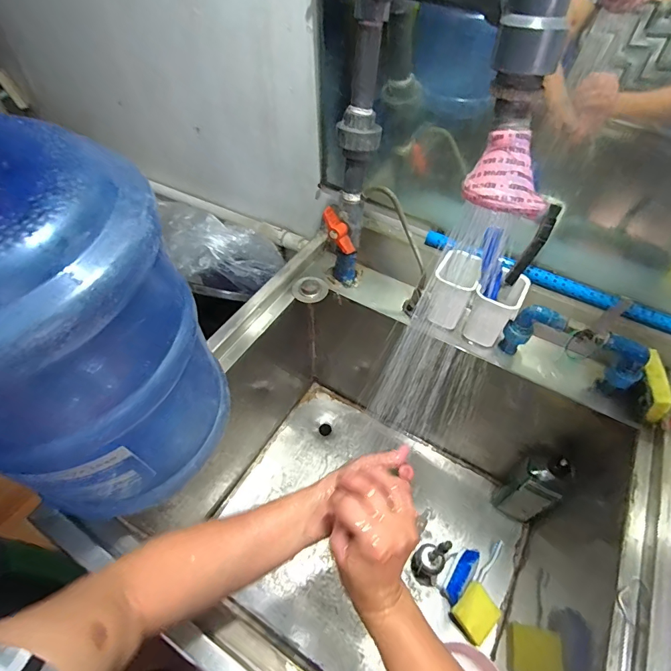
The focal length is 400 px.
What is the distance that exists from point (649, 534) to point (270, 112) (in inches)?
38.37

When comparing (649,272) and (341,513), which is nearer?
(341,513)

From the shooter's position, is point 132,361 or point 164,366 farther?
point 164,366

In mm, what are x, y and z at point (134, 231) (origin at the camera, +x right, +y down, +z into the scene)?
(-143, -74, 286)

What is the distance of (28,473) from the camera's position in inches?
13.73

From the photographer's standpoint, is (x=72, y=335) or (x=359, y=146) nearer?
(x=72, y=335)

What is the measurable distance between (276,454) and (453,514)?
0.454 metres

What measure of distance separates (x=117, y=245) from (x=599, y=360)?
731 mm

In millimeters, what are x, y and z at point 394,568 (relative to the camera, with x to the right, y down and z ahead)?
(53, 211, 364)

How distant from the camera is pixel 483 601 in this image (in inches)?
31.22

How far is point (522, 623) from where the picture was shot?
80.5 centimetres

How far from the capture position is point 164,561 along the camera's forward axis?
36.3 centimetres

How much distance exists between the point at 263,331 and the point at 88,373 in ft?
1.467

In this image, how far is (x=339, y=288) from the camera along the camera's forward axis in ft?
2.655

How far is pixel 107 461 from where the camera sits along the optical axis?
1.229 ft

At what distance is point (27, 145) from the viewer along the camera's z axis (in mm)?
277

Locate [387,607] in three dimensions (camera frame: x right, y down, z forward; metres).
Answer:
(0.046, 0.244, 0.359)

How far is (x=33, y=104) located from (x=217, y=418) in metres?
1.583

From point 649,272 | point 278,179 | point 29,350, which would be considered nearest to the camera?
point 29,350

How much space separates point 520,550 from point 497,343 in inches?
19.79

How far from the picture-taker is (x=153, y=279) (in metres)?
0.319

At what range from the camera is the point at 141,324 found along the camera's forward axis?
0.313 m

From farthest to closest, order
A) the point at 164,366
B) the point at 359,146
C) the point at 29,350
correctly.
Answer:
the point at 359,146, the point at 164,366, the point at 29,350
